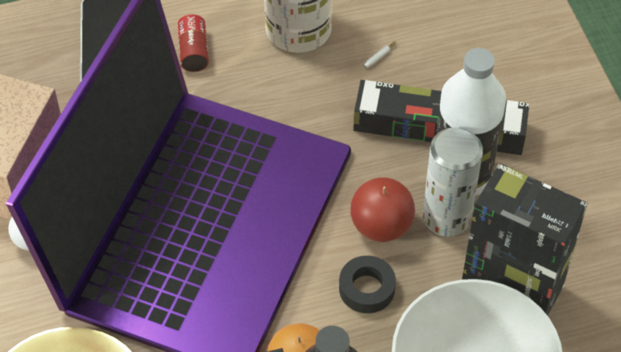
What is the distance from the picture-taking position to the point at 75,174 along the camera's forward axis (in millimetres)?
1442

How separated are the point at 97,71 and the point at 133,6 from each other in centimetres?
8.8

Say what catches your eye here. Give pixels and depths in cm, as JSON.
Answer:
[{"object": "box", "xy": [523, 235], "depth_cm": 138.3}]

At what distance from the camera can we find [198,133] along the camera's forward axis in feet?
5.303

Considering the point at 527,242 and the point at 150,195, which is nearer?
the point at 527,242

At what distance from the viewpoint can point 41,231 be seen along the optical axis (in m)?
1.403

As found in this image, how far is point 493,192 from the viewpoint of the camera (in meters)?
1.391

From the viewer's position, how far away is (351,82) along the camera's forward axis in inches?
65.89

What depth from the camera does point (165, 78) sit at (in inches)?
62.37

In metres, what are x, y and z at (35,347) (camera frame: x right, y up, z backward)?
(-0.280, -0.174, -1.463)

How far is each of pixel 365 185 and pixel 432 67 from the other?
0.746ft

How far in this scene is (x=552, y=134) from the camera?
5.353 ft

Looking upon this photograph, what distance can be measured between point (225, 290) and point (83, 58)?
360 millimetres

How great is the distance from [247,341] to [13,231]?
0.902ft

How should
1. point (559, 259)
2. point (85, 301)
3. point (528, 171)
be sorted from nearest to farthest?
point (559, 259) < point (85, 301) < point (528, 171)

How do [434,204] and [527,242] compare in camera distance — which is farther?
[434,204]

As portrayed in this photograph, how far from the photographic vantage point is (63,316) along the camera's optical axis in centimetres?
149.9

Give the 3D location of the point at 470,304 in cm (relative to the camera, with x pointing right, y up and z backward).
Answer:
(16.3, -13.1, -146.7)
